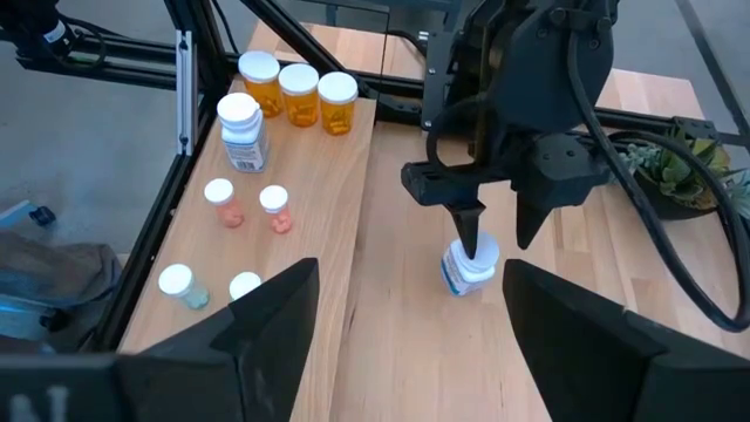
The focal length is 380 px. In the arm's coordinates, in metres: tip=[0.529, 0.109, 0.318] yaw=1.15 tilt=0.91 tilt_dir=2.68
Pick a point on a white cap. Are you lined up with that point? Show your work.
White cap: at (298, 76)
Where the gripper would land, going straight down: (366, 389)
Offset right in the picture ≈ -0.089 m
Offset up in the picture ≈ 0.311 m
Picture right, in the arm's axes = (cos(yaw), sin(yaw)) = (cos(1.15), sin(1.15)) = (0.408, 0.913)
Picture up, in the arm's axes = (-sin(yaw), cos(yaw)) = (-0.913, 0.408)
Move = offset right × picture right + offset up × picture up = -0.089 × (0.408, 0.913) + 0.311 × (-0.913, 0.408) = (-0.320, 0.046) m
Goal = tip + move = (0.529, 0.109) + (-0.320, 0.046) = (0.209, 0.155) m
Distance to move = √((-0.320)² + 0.046²) = 0.323 m
Lined up (within 0.02 m)? 0.323 ≥ 0.02, so no
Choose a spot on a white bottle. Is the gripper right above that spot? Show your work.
White bottle: at (238, 109)
Where the gripper would land, going straight down: (366, 389)
Offset right in the picture ≈ -0.138 m
Offset up in the picture ≈ 0.236 m
Picture right, in the arm's axes = (cos(yaw), sin(yaw)) = (cos(1.15), sin(1.15)) = (0.408, 0.913)
Picture up, in the arm's axes = (-sin(yaw), cos(yaw)) = (-0.913, 0.408)
Move = offset right × picture right + offset up × picture up = -0.138 × (0.408, 0.913) + 0.236 × (-0.913, 0.408) = (-0.272, -0.030) m
Goal = tip + move = (0.529, 0.109) + (-0.272, -0.030) = (0.257, 0.079) m
Distance to move = √((-0.272)² + (-0.030)²) = 0.274 m
Lined up (within 0.02 m)? 0.274 ≥ 0.02, so no
